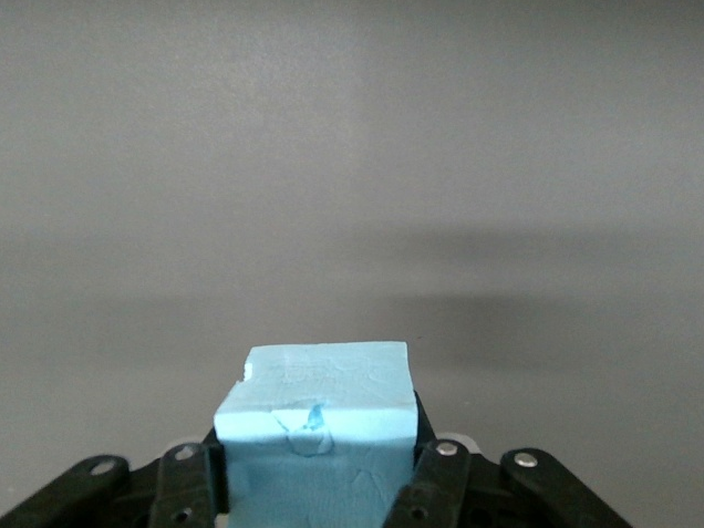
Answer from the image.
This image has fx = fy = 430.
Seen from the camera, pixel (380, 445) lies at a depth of 11.9 cm.
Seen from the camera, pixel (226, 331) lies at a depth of 41.2 cm.
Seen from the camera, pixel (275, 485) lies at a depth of 12.2 cm.
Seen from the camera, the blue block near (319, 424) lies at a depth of 11.8 cm.
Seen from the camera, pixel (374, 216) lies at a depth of 37.9 cm.
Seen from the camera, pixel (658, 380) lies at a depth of 40.5 cm.
